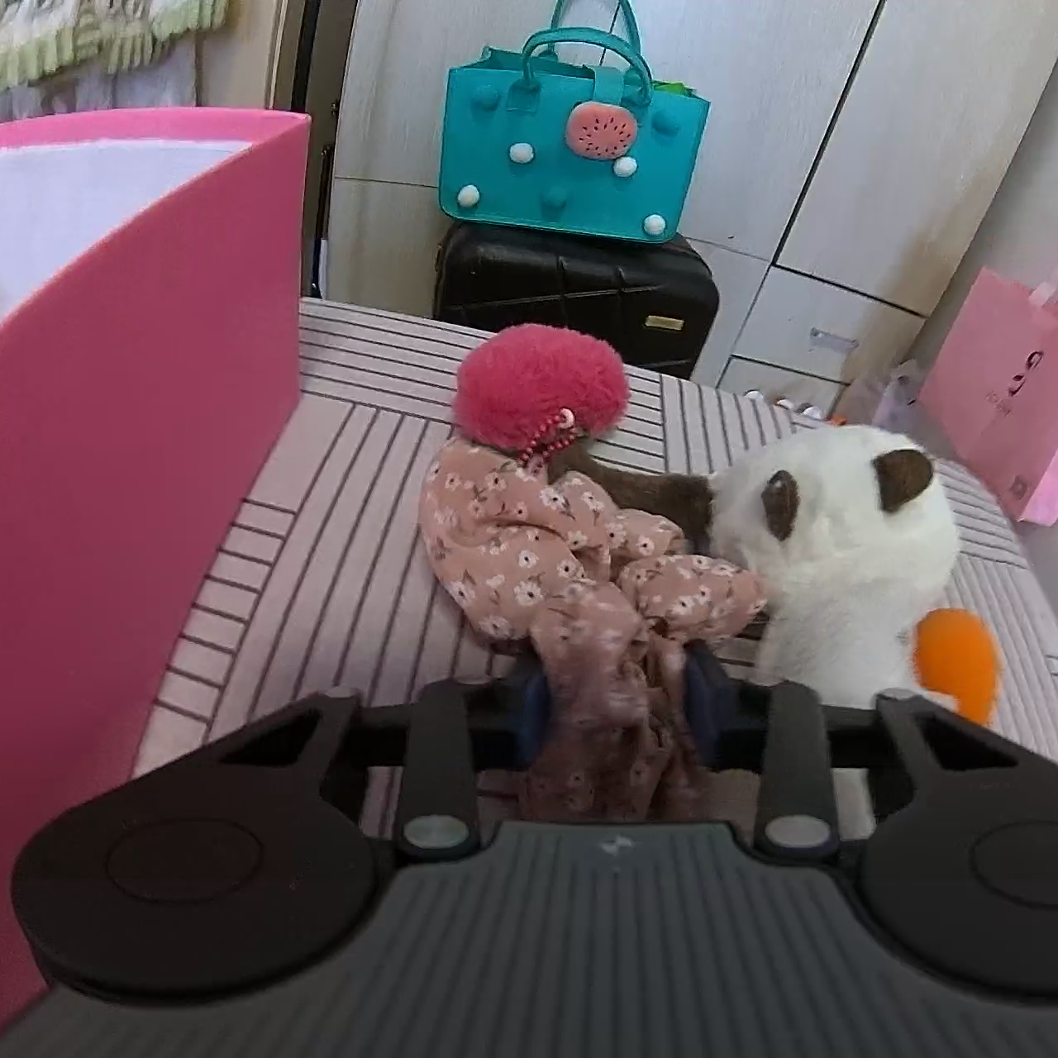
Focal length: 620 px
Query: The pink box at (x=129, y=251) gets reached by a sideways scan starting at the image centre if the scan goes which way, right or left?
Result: left
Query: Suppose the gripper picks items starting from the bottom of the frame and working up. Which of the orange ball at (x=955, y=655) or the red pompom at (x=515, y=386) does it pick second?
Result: the red pompom
